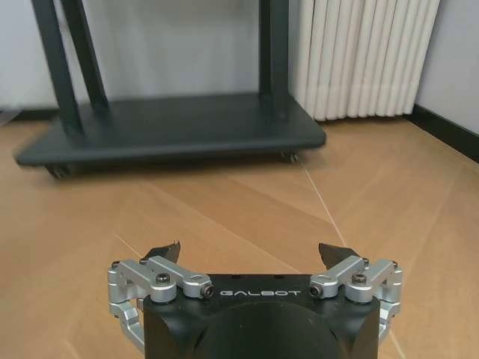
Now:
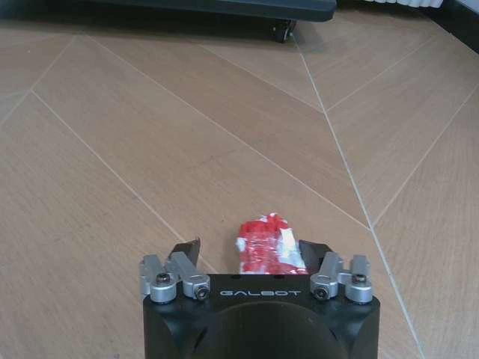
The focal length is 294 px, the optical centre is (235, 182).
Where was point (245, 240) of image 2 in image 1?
hidden
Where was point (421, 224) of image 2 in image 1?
[427, 310]
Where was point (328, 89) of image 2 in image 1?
[333, 199]
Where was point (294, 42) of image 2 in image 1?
[300, 162]
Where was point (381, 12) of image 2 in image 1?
[366, 121]
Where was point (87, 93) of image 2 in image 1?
[153, 231]
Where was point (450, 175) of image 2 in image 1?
[445, 262]
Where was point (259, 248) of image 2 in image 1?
hidden
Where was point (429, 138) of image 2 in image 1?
[422, 231]
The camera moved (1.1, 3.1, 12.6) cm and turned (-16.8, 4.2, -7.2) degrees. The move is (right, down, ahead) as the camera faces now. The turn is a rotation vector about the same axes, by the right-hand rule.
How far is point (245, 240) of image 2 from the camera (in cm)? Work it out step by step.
Match in image 1: hidden, so can't triangulate
Depth by eye: about 22.7 cm
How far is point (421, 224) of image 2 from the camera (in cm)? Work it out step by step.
Match in image 1: (427, 310)
Lens distortion: small
Corrected for the turn = (427, 310) rotated by (16.8, -4.2, 7.2) degrees = (373, 232)
Shift in x = 373 - 421 = -48 px
Pixels from centre = 373 - 235 = 138 px
Depth = (focal length * move right - pixels from centre * move ahead) / shift = (294 * 1.1 - 138 * 12.6) / (-48) = (323.4 - 1738.8) / (-48) = -1415.4 / (-48) = 29.5 cm
